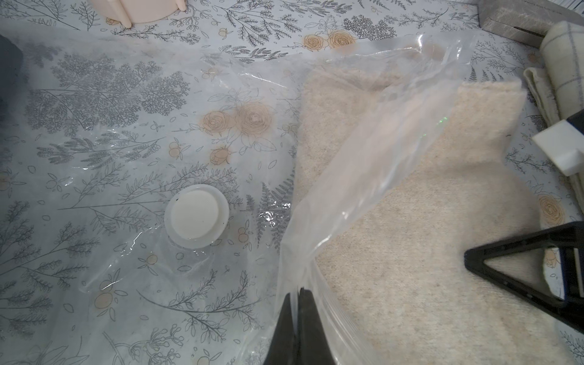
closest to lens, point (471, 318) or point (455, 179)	Point (471, 318).
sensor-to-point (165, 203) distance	0.20 m.
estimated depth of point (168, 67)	0.24 m.
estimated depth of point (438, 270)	0.17 m.
